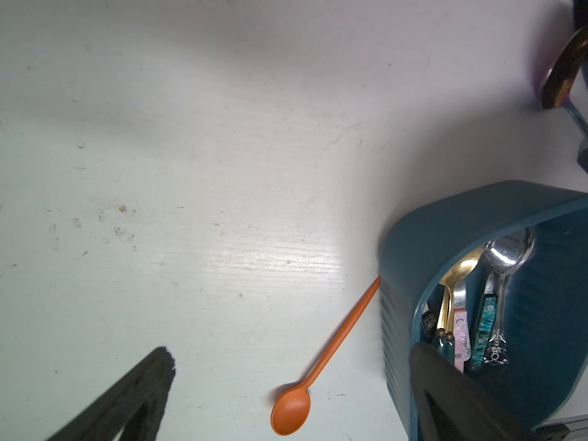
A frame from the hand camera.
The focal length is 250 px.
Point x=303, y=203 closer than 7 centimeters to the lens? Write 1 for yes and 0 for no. 0
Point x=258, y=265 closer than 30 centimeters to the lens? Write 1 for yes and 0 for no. 1
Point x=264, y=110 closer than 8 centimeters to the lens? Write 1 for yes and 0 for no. 0
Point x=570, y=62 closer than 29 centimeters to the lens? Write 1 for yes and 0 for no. 1
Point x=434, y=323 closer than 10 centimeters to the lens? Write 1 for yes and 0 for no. 0
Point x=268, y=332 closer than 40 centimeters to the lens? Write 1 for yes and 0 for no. 1
